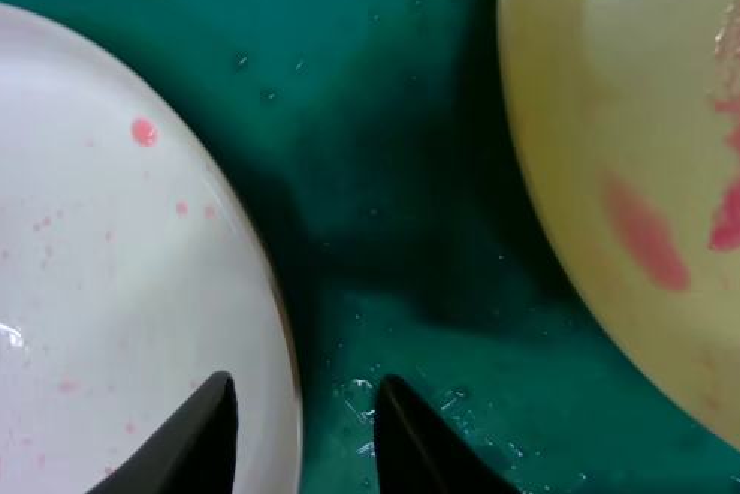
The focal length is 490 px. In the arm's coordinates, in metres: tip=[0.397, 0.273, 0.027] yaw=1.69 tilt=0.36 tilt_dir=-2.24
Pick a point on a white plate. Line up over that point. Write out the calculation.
White plate: at (106, 283)
Going straight down, the gripper lands at: (332, 343)
Gap right in the picture ~ -0.064 m
Gap up in the picture ~ 0.011 m
Picture right, in the arm's axes = (cos(yaw), sin(yaw)) = (cos(1.69), sin(1.69)) = (-0.119, 0.993)
Picture up, in the arm's axes = (-sin(yaw), cos(yaw)) = (-0.993, -0.119)
Move = gap right * picture right + gap up * picture up = -0.064 * (-0.119, 0.993) + 0.011 * (-0.993, -0.119) = (-0.003, -0.065) m
Goal = tip + move = (0.397, 0.273) + (-0.003, -0.065) = (0.394, 0.208) m
Length of the move = sqrt((-0.003)**2 + (-0.065)**2) = 0.065 m
Lined up before moving (within 0.02 m)? 0.065 >= 0.02, so no
